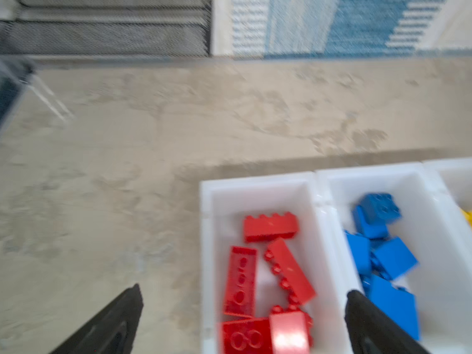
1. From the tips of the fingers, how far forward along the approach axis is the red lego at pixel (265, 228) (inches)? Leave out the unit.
5
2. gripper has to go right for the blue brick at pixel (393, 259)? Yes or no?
Yes.
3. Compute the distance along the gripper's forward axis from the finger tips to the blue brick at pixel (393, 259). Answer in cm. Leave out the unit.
11
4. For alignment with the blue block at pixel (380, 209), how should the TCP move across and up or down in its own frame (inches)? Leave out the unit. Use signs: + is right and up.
6, -2
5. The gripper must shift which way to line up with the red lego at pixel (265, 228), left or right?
right
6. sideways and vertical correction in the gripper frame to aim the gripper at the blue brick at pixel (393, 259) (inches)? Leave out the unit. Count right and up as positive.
7, -3
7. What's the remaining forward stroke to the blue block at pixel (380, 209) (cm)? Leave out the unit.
14
